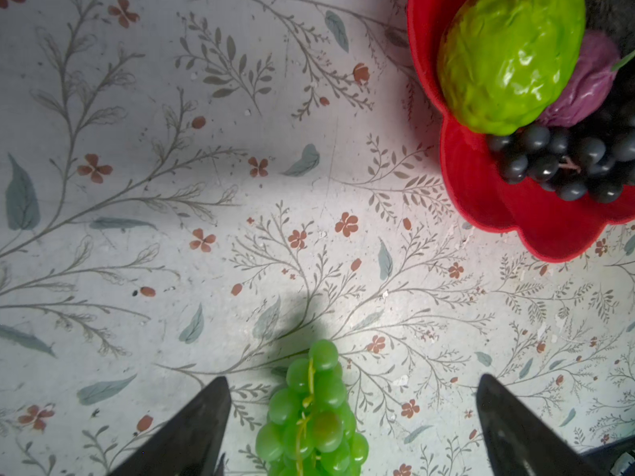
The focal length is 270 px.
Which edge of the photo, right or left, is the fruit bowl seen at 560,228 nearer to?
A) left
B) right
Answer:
B)
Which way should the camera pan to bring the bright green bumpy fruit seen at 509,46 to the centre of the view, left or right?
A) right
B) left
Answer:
A)
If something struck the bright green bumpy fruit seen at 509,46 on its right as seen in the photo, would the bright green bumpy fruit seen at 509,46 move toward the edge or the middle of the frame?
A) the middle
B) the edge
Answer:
A)
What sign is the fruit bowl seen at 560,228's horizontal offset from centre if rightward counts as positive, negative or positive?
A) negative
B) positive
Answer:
B)
